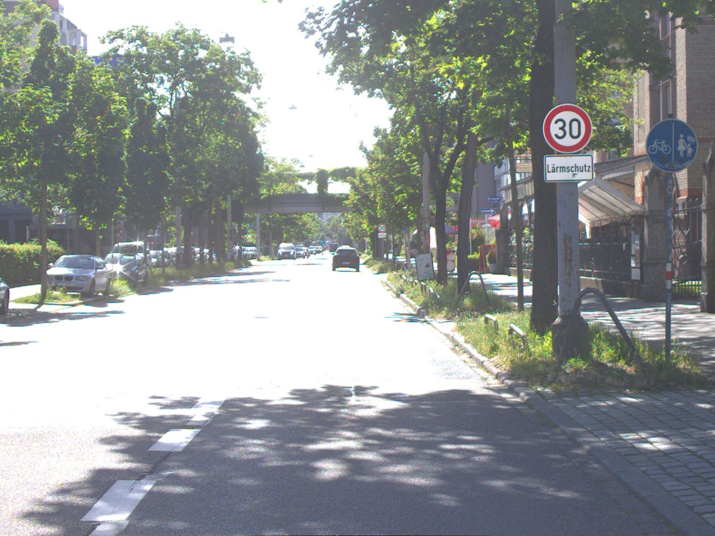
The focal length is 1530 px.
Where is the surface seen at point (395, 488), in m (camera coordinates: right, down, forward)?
(0.24, 1.40, 9.82)

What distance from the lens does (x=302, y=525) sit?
27.9ft

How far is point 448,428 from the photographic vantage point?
13.1 meters

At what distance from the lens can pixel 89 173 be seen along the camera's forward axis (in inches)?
1874

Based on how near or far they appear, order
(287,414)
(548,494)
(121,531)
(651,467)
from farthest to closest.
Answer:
(287,414) > (651,467) > (548,494) > (121,531)

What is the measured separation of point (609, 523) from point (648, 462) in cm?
234

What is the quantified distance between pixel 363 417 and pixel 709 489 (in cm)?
506

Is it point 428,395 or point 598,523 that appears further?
point 428,395

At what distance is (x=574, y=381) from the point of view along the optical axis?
54.4 ft

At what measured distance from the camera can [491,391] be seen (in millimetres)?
16359

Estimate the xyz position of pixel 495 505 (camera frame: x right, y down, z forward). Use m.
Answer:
(0.83, 1.42, 9.23)

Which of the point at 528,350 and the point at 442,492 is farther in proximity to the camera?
the point at 528,350

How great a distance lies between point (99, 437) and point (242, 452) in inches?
59.7

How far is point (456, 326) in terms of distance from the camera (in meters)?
29.9

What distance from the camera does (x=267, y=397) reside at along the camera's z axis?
632 inches

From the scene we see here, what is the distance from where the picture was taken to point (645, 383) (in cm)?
1619

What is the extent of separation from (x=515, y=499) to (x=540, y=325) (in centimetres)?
1355

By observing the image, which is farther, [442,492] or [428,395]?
[428,395]

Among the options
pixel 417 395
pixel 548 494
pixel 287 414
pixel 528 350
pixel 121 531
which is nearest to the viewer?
pixel 121 531

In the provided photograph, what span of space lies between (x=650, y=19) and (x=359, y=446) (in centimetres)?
952

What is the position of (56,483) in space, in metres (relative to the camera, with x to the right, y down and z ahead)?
(-2.00, 1.42, 10.16)

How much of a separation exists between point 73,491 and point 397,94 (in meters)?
39.5

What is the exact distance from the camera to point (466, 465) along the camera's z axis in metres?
10.9
